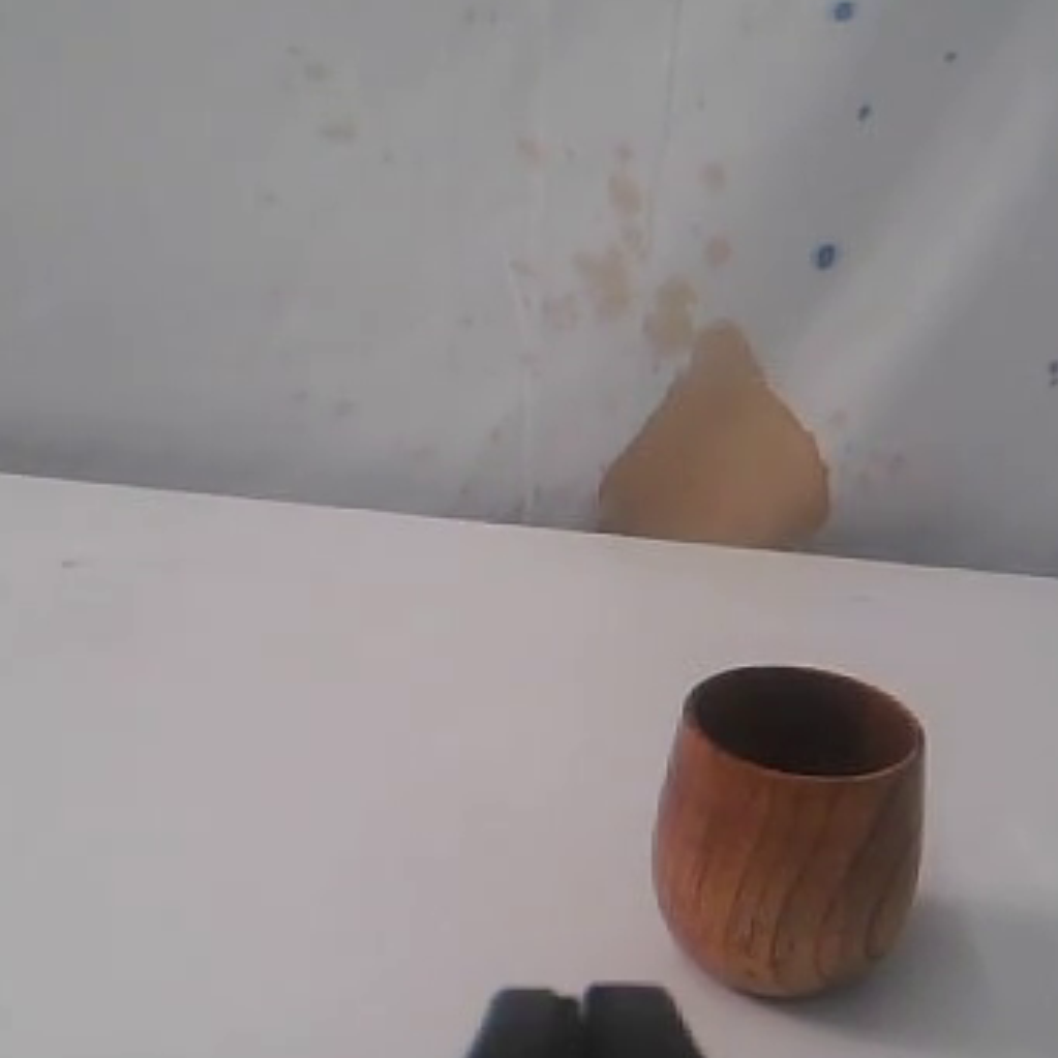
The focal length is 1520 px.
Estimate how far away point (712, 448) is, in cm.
75.4
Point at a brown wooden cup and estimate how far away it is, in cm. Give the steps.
Pixel: (789, 823)
Edges: (778, 997), (798, 669)
Apparent size = √((798 − 778)² + (997 − 669)²) = 329 px
Actual size ≈ 9.2 cm
Distance from the camera = focal length × actual size / apparent size = 1520 × 9.2 / 329 = 42.5 cm
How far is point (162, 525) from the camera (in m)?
0.725
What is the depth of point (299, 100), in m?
0.699
